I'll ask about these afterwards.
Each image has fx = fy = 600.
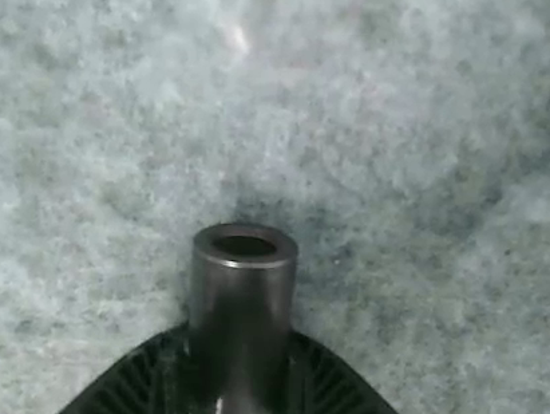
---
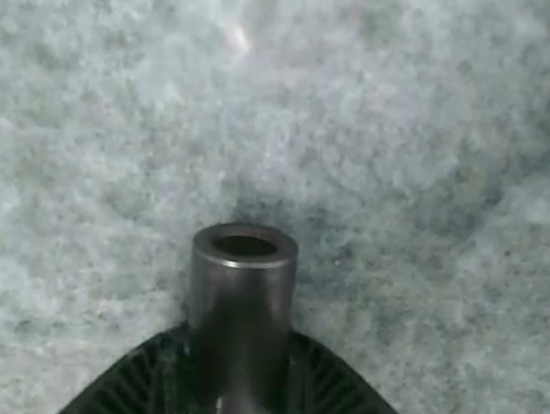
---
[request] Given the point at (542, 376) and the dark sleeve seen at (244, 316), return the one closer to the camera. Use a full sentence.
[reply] Of the two, the point at (542, 376) and the dark sleeve seen at (244, 316), the one nearest the camera is the dark sleeve seen at (244, 316).
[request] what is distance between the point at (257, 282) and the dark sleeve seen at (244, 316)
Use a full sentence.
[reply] The Euclidean distance from the point at (257, 282) to the dark sleeve seen at (244, 316) measures 7mm.
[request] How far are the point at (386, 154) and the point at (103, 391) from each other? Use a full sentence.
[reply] The distance separating the point at (386, 154) and the point at (103, 391) is roughly 66mm.
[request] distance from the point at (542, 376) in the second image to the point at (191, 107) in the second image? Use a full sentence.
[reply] distance from the point at (542, 376) in the second image to the point at (191, 107) in the second image is roughly 91mm
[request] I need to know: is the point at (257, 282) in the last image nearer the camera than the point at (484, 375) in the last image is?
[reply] yes
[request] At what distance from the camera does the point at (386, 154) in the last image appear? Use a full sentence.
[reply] The camera sees the point at (386, 154) in the last image at a depth of 116mm.
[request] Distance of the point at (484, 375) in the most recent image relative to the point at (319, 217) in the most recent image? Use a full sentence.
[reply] The segment joining the point at (319, 217) in the most recent image and the point at (484, 375) in the most recent image has a length of 50mm.
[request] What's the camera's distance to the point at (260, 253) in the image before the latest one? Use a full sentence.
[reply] The photo places the point at (260, 253) in the image before the latest one at a depth of 107mm.
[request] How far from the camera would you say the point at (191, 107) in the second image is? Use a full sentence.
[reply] The distance between the camera and the point at (191, 107) in the second image comes out to 113mm.
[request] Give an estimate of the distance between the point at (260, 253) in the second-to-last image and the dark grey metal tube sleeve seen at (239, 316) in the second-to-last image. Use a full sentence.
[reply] The point at (260, 253) in the second-to-last image and the dark grey metal tube sleeve seen at (239, 316) in the second-to-last image are 12mm apart.
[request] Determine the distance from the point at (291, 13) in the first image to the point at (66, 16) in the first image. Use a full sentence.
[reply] The actual distance between the point at (291, 13) in the first image and the point at (66, 16) in the first image is close to 39mm.
